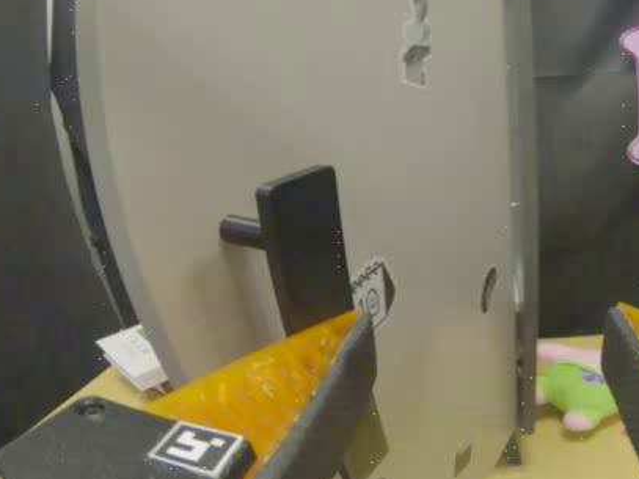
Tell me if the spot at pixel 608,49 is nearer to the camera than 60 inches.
Yes
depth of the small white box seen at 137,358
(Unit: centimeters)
Around 87 centimeters.
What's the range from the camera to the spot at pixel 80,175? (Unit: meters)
The camera is 1.30 meters from the spot at pixel 80,175.
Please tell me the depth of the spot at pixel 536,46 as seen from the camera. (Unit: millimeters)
Estimated at 833 millimeters.
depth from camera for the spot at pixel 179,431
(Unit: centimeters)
9 centimeters or so.
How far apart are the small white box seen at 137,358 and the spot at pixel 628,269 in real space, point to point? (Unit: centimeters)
roughly 97 centimeters
